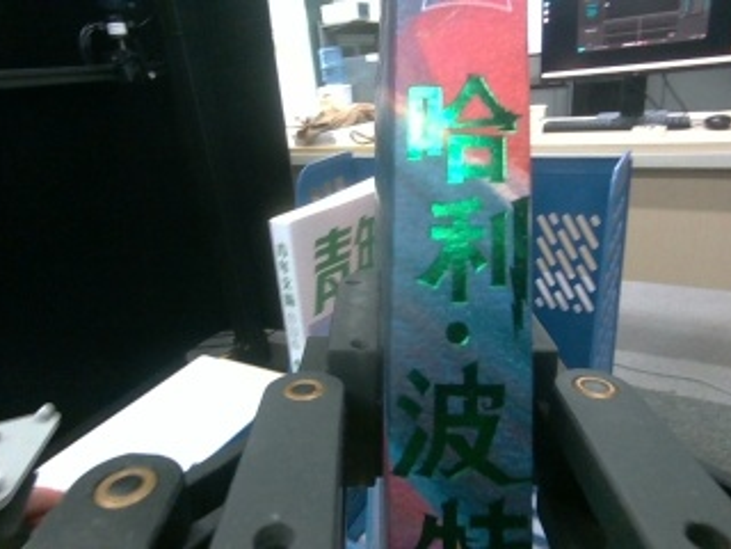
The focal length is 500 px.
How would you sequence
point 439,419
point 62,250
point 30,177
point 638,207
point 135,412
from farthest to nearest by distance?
point 638,207 > point 62,250 > point 30,177 > point 135,412 > point 439,419

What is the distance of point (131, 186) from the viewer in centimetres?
140.5

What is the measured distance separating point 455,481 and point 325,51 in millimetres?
5379

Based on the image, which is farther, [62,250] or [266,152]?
[266,152]

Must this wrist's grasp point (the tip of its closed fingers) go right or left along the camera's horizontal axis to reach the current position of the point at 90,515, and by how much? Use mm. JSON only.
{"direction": "left", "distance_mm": 40}

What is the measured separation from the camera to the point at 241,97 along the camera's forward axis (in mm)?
1433

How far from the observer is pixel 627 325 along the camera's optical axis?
1850 mm

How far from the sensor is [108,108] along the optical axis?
1322mm

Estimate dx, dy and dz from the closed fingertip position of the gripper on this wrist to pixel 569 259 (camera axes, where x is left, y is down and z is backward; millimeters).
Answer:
(-161, -19, -302)

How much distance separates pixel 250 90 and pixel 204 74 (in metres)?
0.146

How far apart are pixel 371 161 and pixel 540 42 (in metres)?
1.552

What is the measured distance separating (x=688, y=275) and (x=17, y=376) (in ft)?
5.945

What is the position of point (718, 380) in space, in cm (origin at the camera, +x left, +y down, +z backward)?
(-109.8, 33.1, -151.4)

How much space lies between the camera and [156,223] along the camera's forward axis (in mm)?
1493

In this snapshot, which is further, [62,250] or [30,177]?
[62,250]

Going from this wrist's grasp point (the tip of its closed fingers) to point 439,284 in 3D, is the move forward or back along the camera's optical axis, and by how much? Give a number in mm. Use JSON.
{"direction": "back", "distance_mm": 45}

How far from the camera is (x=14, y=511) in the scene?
17.5cm

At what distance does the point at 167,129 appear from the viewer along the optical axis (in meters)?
1.481

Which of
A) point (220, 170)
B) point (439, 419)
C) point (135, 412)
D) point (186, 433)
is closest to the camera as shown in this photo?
point (439, 419)

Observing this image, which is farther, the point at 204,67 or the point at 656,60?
the point at 656,60

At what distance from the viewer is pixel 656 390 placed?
4.921 ft

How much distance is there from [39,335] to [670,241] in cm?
171.0

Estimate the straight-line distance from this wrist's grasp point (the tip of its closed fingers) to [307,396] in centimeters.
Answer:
4.7

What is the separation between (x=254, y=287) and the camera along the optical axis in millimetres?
1707

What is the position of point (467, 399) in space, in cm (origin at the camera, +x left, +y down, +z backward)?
(-1.4, 1.7, -6.7)

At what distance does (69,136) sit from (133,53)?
279mm

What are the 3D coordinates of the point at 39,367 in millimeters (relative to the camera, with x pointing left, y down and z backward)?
(828, 236, -1269)
